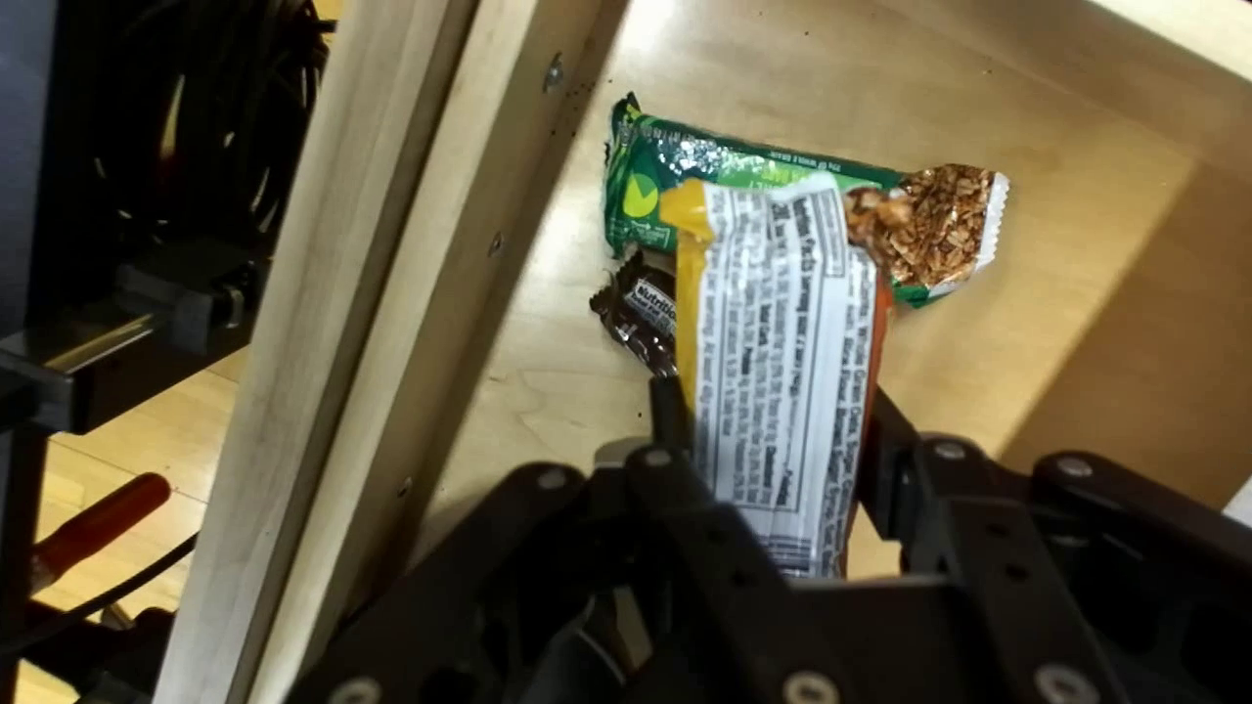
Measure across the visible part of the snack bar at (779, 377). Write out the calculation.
Real span ≈ 3.7 cm
Edges: (686, 387), (870, 369)
Apparent span = √((870 − 686)² + (387 − 369)²) = 185 px
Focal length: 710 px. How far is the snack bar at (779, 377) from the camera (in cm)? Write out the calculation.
Depth = focal length × real span ÷ apparent span = 710 × 3.7 ÷ 185 = 14.2 cm
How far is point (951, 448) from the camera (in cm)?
12.6
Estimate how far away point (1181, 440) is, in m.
0.272
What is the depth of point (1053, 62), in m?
0.210
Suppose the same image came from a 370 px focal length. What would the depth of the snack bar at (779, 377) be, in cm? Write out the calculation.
Depth = focal length × real span ÷ apparent span = 370 × 3.7 ÷ 185 = 7.4 cm
